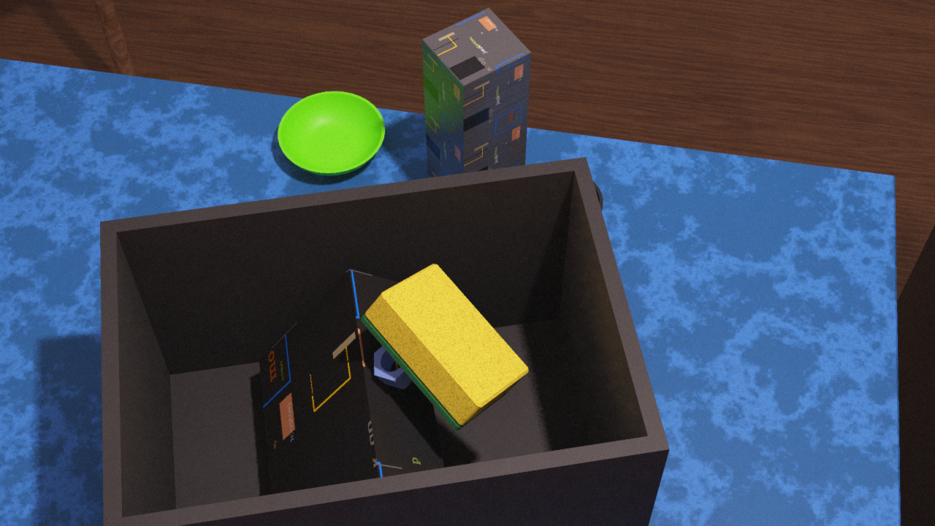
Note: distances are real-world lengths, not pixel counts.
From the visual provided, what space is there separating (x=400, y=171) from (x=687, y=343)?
335mm

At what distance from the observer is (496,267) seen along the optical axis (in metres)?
1.119

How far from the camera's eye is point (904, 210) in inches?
83.16

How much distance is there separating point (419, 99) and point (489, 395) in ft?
4.465

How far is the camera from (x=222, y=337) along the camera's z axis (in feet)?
3.726

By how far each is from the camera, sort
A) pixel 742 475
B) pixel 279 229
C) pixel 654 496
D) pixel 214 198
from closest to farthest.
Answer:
pixel 654 496, pixel 279 229, pixel 742 475, pixel 214 198

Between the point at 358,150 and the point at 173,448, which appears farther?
the point at 358,150

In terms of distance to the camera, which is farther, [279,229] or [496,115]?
[496,115]

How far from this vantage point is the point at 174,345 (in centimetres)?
113.3

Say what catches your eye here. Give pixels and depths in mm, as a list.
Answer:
- box [475,96]: 1130 mm

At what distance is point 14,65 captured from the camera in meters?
1.391

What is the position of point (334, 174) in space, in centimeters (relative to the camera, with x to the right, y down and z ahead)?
(-12.9, -8.7, 127.6)

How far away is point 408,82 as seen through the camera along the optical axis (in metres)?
2.271

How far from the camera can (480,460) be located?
3.684 ft

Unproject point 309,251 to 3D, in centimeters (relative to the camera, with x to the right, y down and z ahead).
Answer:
(-12.8, -0.9, 105.5)

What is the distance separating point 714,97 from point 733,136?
90 mm

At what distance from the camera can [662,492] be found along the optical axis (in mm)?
1109

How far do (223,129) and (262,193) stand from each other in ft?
0.314
